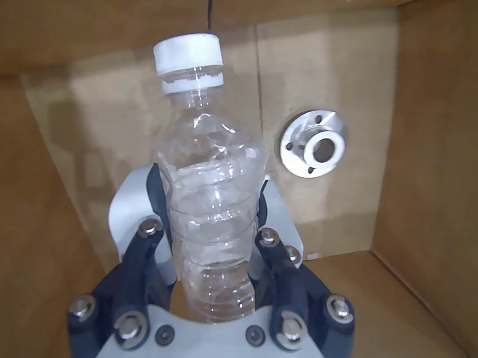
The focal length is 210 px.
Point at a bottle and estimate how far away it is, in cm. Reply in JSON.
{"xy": [211, 163], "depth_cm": 10.9}
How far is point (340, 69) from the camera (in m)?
0.158
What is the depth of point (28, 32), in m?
0.089
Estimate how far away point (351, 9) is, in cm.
13.7
